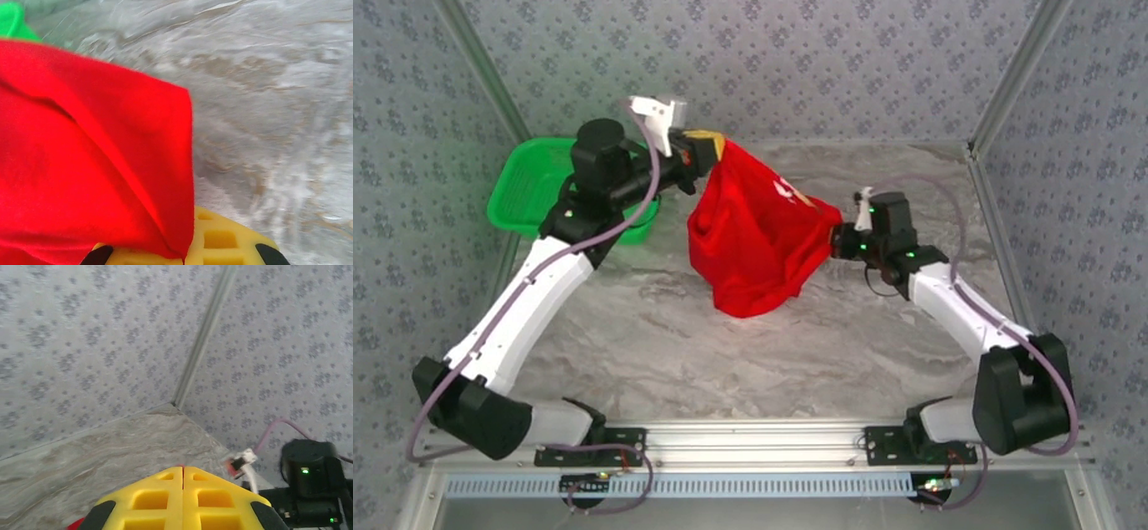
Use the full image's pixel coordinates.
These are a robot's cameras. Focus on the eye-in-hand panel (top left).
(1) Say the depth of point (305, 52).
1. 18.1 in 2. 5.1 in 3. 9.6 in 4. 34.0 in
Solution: 3
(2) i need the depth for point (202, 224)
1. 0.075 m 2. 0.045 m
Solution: 1
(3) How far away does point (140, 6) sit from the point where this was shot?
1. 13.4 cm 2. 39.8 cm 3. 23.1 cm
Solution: 2
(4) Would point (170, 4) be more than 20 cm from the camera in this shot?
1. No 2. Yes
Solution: 2
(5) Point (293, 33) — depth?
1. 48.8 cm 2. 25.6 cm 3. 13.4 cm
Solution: 2
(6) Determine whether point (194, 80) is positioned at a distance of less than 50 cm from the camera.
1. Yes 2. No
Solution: 1
